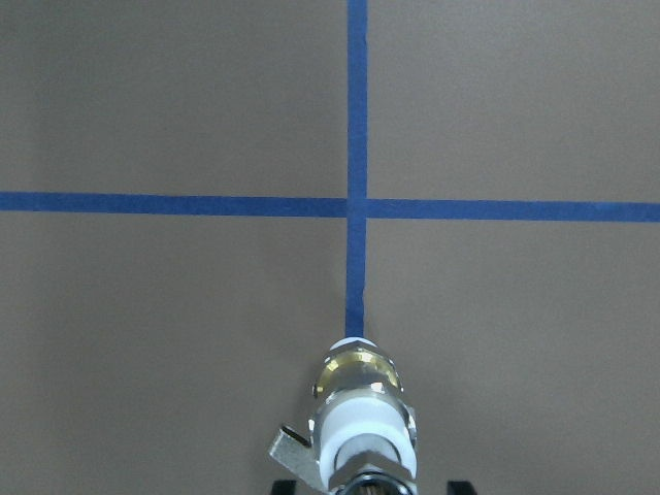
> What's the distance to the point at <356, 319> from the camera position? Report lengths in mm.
251
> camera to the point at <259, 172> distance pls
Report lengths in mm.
244
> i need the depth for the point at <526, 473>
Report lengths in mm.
257
